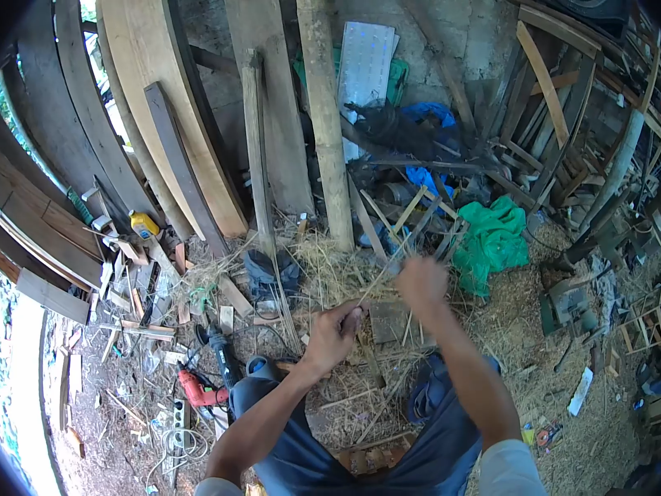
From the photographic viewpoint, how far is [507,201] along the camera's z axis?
2.546 ft

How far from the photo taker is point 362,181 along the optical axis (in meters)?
1.145

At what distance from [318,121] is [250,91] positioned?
236 millimetres

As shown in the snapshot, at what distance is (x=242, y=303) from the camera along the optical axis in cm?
90.3

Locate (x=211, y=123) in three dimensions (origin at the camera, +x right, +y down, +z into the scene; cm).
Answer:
(-44.8, -46.9, 80.1)

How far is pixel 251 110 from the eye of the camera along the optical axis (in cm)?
66.0

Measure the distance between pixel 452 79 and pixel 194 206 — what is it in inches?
46.70

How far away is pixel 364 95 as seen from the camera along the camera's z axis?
950mm

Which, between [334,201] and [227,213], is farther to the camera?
[227,213]

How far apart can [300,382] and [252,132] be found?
686 millimetres

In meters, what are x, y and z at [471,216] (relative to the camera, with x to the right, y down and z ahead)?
(0.508, -0.116, 0.815)

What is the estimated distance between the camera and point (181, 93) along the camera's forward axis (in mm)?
574

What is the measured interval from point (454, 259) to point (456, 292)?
12.0cm

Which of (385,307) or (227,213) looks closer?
(385,307)

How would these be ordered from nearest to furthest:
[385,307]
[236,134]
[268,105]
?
[385,307] < [268,105] < [236,134]

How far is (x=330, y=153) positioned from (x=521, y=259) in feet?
2.555

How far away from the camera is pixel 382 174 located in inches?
44.19

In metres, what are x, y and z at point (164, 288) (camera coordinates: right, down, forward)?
(-0.769, 0.181, 0.984)

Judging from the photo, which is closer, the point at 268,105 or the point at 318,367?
the point at 318,367

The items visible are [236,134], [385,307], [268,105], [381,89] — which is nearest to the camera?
[385,307]

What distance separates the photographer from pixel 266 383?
39.6cm

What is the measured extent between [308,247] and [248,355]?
0.453m

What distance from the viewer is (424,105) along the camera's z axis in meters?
1.144
